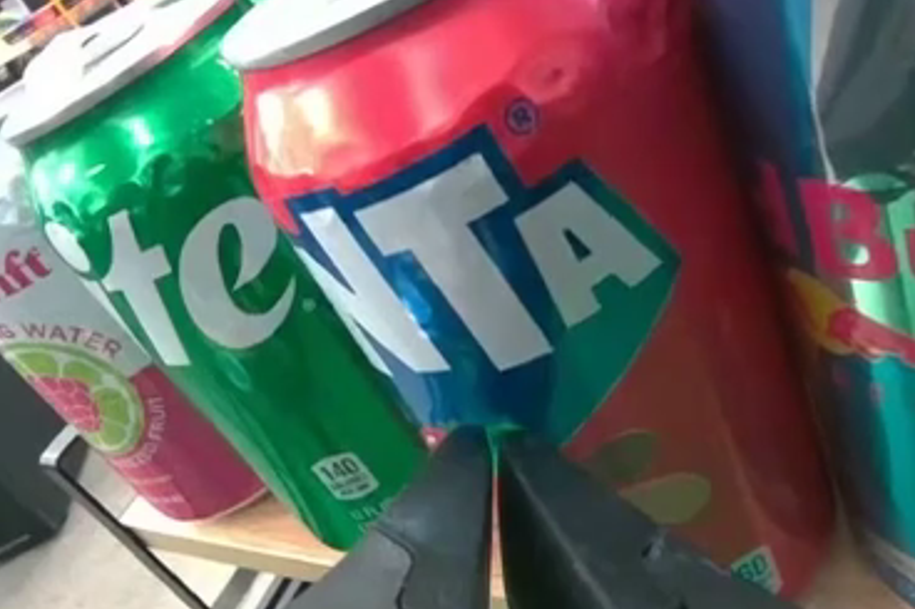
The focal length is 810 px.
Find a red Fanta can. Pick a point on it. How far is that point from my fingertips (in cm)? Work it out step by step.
Where the fingertips would meet: at (494, 462), depth ≈ 11.0 cm
Red Fanta can: at (493, 175), depth ≈ 8.7 cm
Forward = object depth − fingertip depth = 8.7 − 11.0 = -2.3 cm
Right of the fingertips ≈ -0.2 cm
Down from the fingertips ≈ -3.5 cm
Total distance = √(forward² + right² + down²) = √((-2.3)² + (-0.2)² + (-3.5)²) = 4.2 cm
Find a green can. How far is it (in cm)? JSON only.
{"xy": [123, 130], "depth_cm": 13.2}
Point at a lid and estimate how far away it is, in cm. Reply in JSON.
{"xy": [110, 50], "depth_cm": 14.1}
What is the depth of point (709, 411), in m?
0.109
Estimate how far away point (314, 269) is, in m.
0.110
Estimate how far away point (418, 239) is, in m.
0.093
